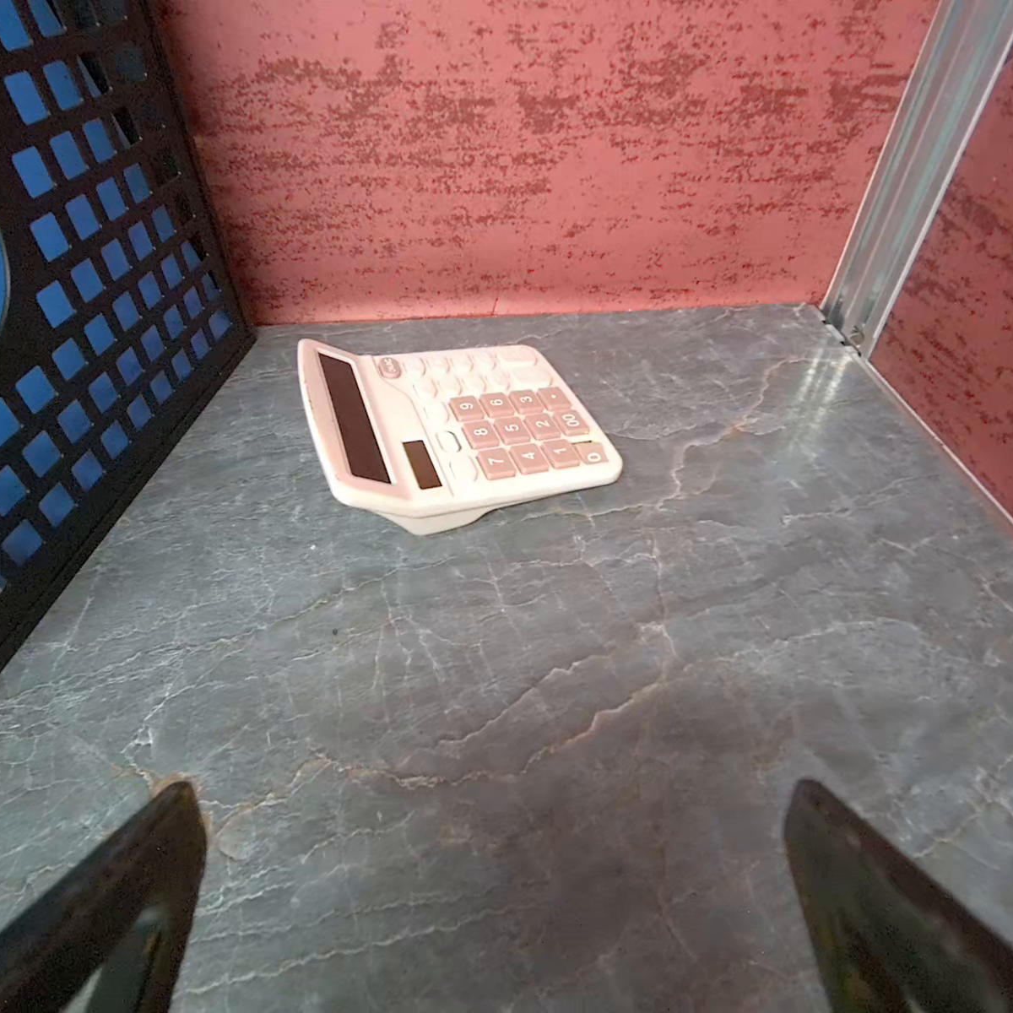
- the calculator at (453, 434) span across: 0.149 m.
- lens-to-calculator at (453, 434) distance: 0.283 m.
